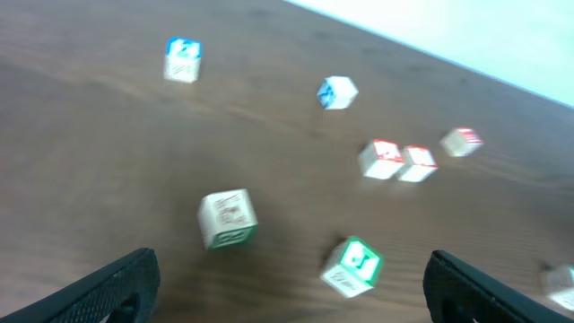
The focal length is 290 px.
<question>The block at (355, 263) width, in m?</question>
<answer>It measures about 0.039 m.</answer>
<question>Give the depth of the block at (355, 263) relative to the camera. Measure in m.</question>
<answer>Estimated at 0.215 m.</answer>
